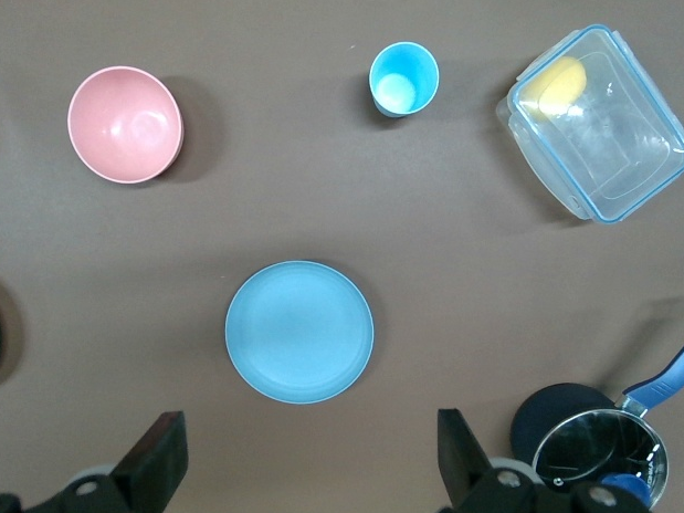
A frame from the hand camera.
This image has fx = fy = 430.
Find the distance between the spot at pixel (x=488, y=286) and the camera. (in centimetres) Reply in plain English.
The range from the camera to the spot at pixel (x=488, y=286) is 58.2 cm.

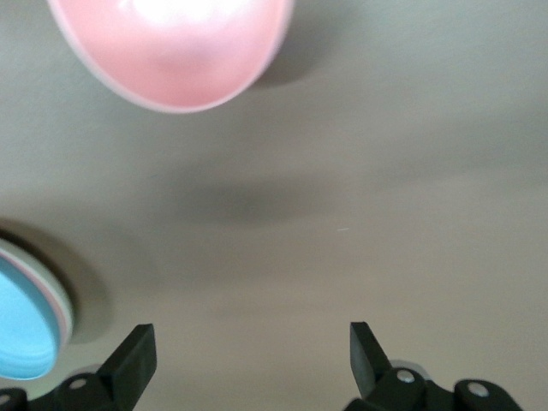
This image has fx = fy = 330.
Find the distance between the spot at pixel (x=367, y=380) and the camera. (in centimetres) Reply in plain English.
The range from the camera to the spot at pixel (x=367, y=380) is 12.0 cm.

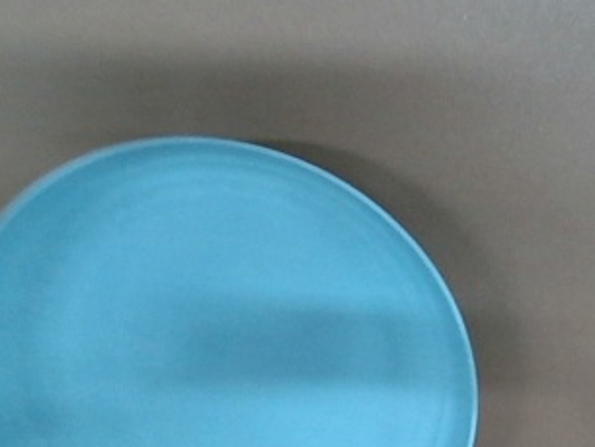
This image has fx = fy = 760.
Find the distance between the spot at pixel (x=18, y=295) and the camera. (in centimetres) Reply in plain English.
The range from the camera to the spot at pixel (x=18, y=295) is 31.2 cm.

